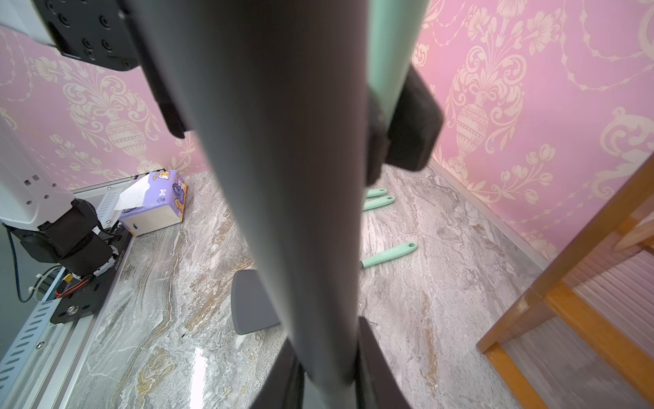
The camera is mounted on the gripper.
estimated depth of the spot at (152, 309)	38.2 cm
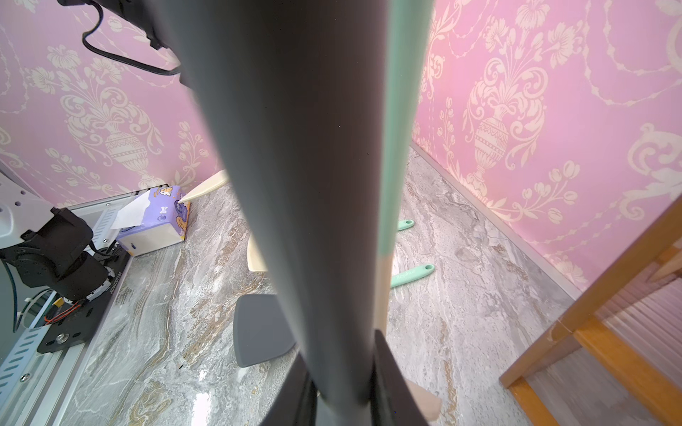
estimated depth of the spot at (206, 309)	39.5 cm
